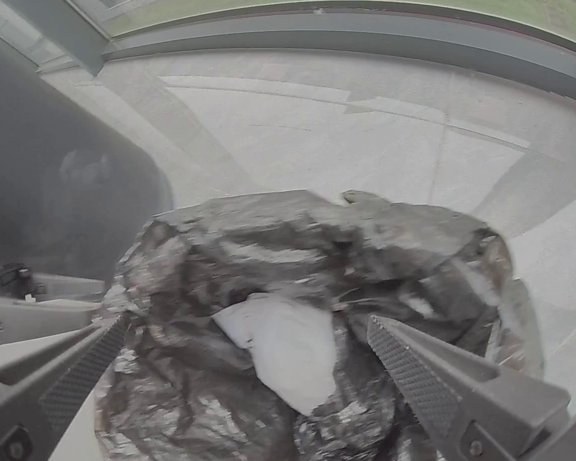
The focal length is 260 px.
Pixel (315, 48) is how far from the camera, in inches? Return JSON.
Answer:
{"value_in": 17.2}
Pixel (379, 45) is how far from the camera, in inches? Return JSON.
Answer:
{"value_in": 14.8}
Pixel (42, 147) is how far from the camera, in inches? Return JSON.
Answer:
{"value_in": 7.5}
Pixel (286, 71) is how far from the camera, in inches? Return JSON.
Answer:
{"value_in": 17.5}
Pixel (4, 259) is how far from the camera, in inches? Return JSON.
Answer:
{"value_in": 7.3}
Pixel (156, 262) is how far from the camera, in inches? Return JSON.
Answer:
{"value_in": 5.2}
